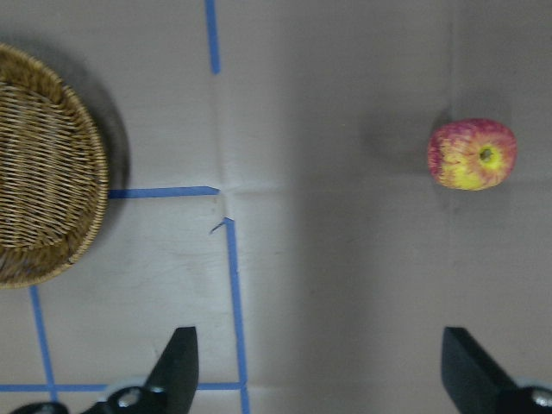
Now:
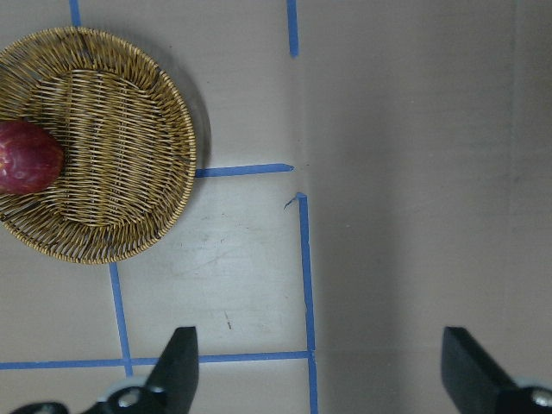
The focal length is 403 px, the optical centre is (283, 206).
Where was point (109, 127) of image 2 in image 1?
[23, 143]
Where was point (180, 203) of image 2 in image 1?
[93, 226]
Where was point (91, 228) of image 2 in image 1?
[7, 249]
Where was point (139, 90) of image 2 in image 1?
[51, 104]
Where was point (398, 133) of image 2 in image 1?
[330, 157]
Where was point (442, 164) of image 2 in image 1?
[378, 191]
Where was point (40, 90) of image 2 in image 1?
out of view
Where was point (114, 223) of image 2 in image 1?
[30, 245]
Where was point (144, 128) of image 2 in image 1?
[59, 145]
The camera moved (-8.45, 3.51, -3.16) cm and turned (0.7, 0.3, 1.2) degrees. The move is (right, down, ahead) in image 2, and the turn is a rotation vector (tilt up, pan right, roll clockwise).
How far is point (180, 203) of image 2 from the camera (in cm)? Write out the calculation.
Match in image 1: (93, 226)
Lens distortion: small
With the camera's turn undone = (93, 226) rotated by (-0.7, -0.3, -1.2) degrees = (91, 235)
Disparity in x = 91 − 180 = -89 px
Pixels from centre = 91 − 283 = -192 px
Depth = (focal length × move right − pixels from centre × move ahead) ÷ disparity = (403 × (-8.45) − (-192) × (-3.16)) ÷ (-89) = (-3405.35 − 606.72) ÷ (-89) = -4012.07 ÷ (-89) = 45.1 cm
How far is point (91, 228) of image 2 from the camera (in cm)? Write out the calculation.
Match in image 1: (7, 249)
Lens distortion: small
With the camera's turn undone = (7, 249) rotated by (-0.7, -0.3, -1.2) degrees = (4, 260)
Disparity in x = 4 − 91 = -87 px
Pixels from centre = 4 − 283 = -279 px
Depth = (focal length × move right − pixels from centre × move ahead) ÷ disparity = (403 × (-8.45) − (-279) × (-3.16)) ÷ (-87) = (-3405.35 − 881.64) ÷ (-87) = -4286.99 ÷ (-87) = 49.3 cm
